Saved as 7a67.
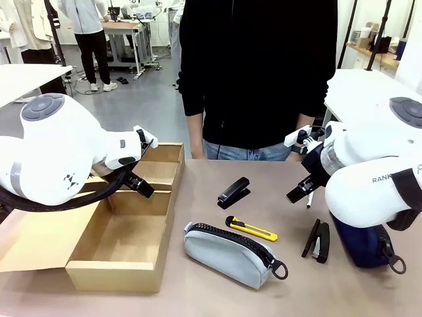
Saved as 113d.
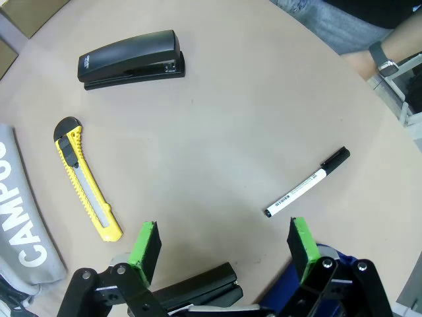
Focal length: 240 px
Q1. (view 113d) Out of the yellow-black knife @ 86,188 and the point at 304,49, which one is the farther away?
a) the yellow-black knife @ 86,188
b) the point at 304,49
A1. b

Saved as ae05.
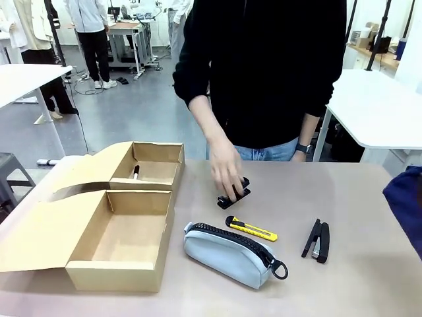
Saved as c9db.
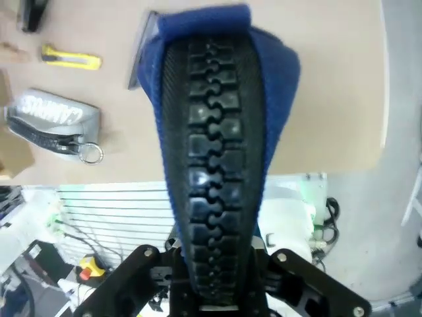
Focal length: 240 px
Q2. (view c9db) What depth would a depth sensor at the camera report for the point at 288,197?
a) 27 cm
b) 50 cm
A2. b

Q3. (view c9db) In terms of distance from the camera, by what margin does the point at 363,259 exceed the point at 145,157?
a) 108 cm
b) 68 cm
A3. a

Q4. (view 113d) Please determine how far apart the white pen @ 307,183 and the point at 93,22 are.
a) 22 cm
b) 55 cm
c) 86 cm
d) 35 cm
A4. d

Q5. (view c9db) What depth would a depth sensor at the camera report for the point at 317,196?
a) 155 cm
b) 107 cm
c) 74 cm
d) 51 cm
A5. d

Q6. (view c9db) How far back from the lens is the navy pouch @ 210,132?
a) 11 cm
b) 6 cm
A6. b

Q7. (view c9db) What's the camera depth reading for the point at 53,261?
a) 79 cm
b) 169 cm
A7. b

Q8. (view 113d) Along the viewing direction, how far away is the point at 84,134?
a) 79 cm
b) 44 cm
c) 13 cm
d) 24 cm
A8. d

